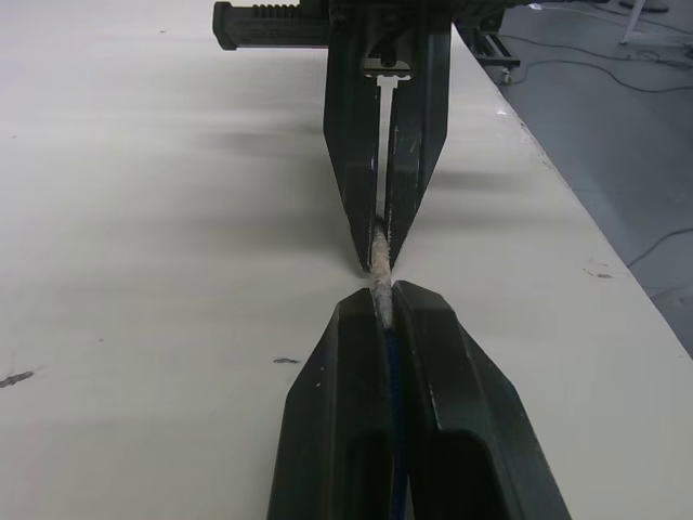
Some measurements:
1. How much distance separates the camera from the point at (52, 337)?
The camera is 0.106 metres from the point at (52, 337).
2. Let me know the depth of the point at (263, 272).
0.121 metres.
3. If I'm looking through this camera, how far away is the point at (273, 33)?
Close to 0.146 metres.
